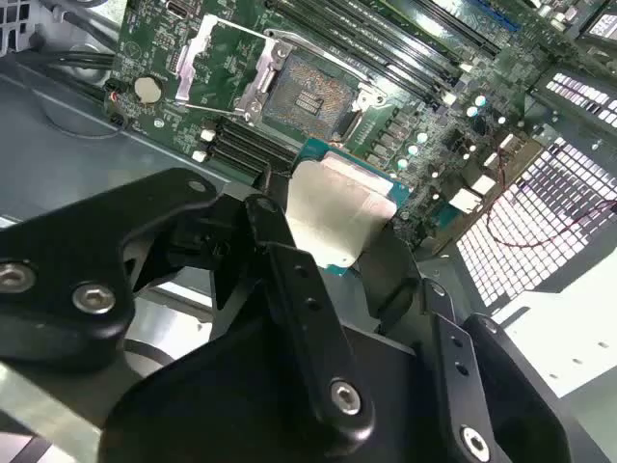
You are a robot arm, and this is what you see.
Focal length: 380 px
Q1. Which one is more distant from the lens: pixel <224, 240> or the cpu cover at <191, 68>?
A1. cpu cover at <191, 68>

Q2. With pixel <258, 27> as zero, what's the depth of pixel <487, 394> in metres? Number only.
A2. -0.169

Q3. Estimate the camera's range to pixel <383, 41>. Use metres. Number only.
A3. 0.270

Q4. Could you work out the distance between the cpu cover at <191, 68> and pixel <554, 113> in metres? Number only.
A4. 0.259

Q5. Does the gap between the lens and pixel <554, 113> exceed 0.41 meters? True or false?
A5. False

